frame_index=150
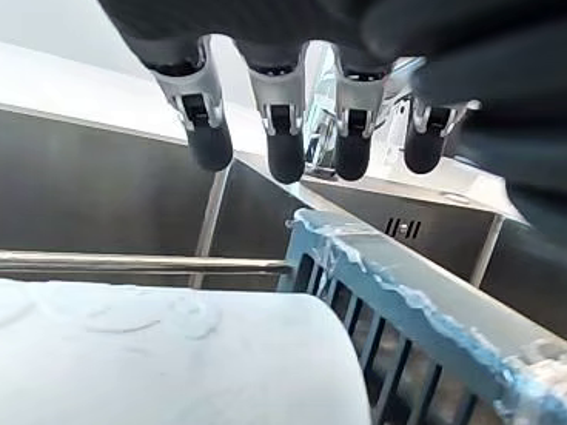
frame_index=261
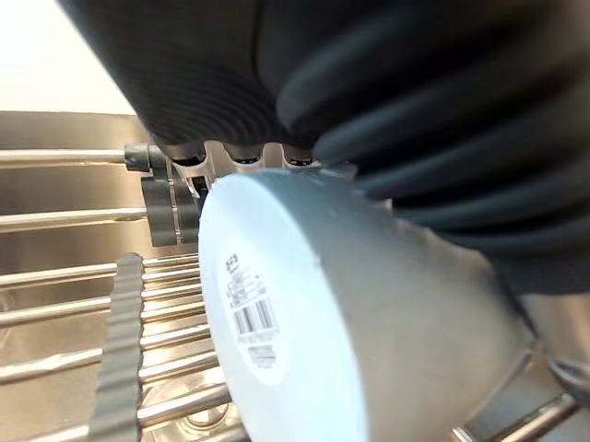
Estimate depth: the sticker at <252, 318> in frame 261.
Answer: approx. 7.2 cm
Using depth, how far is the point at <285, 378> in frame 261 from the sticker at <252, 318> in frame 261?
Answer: approx. 1.6 cm
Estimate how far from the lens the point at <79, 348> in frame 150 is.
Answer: approx. 12.5 cm
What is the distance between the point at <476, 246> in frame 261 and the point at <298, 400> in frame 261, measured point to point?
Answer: approx. 5.0 cm
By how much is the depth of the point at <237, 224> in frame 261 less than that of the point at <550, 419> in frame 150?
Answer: 4.1 cm
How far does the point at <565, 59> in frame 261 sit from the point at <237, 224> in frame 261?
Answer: approx. 7.0 cm
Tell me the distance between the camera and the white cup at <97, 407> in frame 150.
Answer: approx. 11.5 cm
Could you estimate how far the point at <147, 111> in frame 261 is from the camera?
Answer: approx. 7.9 cm
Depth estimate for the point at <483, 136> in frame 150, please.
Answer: approx. 7.2 cm
